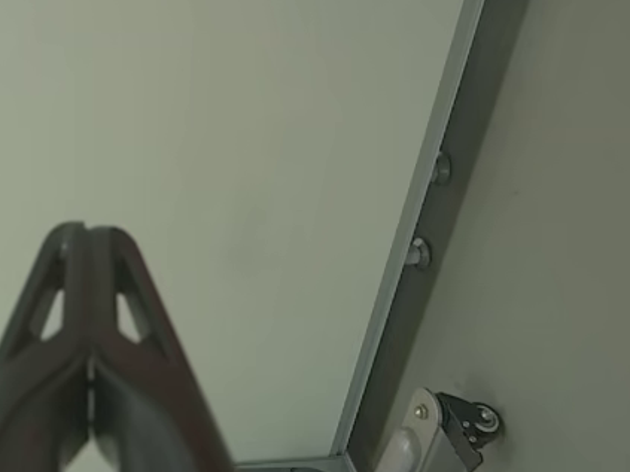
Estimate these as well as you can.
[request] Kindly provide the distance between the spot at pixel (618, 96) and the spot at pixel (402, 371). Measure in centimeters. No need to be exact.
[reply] 45 cm.
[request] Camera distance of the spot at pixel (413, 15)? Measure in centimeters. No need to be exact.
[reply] 72 cm.
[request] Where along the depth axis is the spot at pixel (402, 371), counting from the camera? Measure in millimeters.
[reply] 1008 mm.
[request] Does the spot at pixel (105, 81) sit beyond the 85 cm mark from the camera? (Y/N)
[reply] N.
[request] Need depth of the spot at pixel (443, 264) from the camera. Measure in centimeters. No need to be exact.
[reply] 92 cm.
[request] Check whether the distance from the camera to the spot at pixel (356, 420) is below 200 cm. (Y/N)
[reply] Y.
